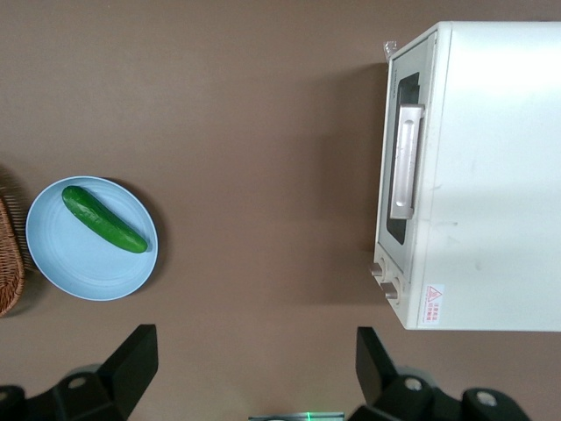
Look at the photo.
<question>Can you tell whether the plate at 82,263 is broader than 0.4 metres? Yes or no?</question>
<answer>No</answer>
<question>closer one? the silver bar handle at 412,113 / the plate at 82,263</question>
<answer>The silver bar handle</answer>
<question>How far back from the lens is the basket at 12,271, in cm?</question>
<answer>About 60.4 centimetres</answer>
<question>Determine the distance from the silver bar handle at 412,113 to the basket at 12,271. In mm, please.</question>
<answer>About 708 millimetres</answer>
